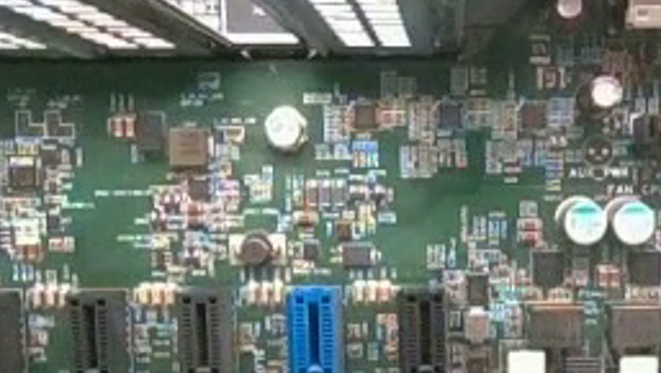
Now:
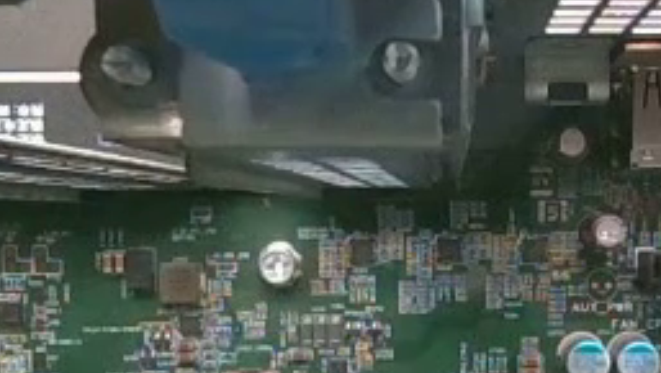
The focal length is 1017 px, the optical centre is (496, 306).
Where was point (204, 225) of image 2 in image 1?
[212, 90]
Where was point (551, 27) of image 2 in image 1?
out of view
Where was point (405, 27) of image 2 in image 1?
out of view
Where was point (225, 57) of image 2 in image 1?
out of view
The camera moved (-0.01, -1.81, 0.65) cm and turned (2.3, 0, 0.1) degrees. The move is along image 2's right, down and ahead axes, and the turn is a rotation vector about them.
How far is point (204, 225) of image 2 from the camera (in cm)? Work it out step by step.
In image 1: (212, 90)
Lens distortion: small
Without the rotation = (212, 90) rotated by (-2.3, 0, -0.1) degrees = (214, 133)
Parallax in y = 133 - 225 = -92 px
Pixels from centre = 133 - 306 = -173 px
Depth = (focal length * move down - pixels from centre * move ahead) / parallax = (1017 * (-1.81) - (-173) * 0.65) / (-92) = (-1840.77 - (-112.45)) / (-92) = -1728.32 / (-92) = 18.8 cm
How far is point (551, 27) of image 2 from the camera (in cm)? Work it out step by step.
In image 1: out of view, so can't triangulate
Depth ≈ 14.2 cm
